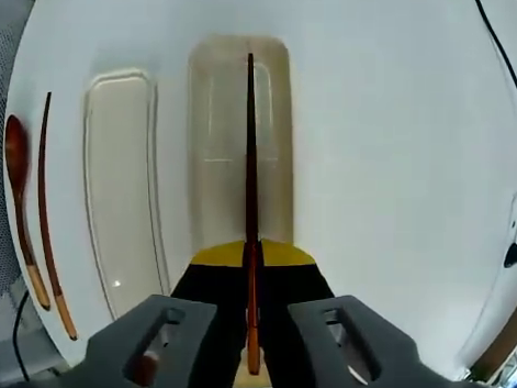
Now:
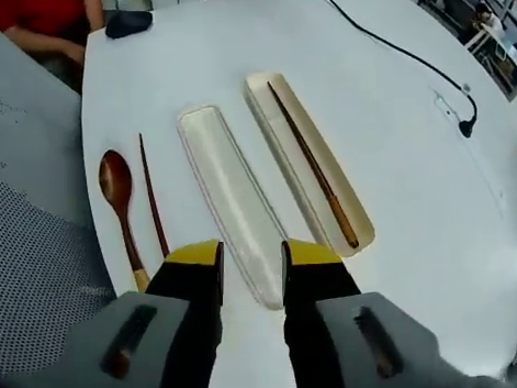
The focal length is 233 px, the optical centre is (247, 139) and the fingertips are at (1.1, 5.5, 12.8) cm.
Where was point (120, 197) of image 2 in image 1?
[16, 173]
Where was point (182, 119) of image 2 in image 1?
[98, 84]
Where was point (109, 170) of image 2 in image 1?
[8, 140]
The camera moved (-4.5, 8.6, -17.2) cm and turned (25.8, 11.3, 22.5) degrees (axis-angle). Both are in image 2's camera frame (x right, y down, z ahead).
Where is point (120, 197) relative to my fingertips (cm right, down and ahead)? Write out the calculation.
Same point in image 1: (16, 173)
Lens distortion: too large to triangulate
Depth ≈ 21.3 cm
Right of the camera ≈ -13.4 cm
Down from the camera ≈ 6.1 cm
Offset = (right, down, depth) - fingertips = (-13.4, 6.1, 21.3) - (1.1, 5.5, 12.8) = (-14.5, 0.6, 8.5) cm
Between the fingers? no
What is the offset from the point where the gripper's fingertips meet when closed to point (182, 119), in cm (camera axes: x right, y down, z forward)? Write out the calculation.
Same point in image 1: (98, 84)
Lens distortion: too large to triangulate
Depth ≈ 27.9 cm
Right of the camera ≈ -8.0 cm
Down from the camera ≈ -2.4 cm
Offset = (right, down, depth) - fingertips = (-8.0, -2.4, 27.9) - (1.1, 5.5, 12.8) = (-9.1, -7.9, 15.1) cm
Between the fingers? no
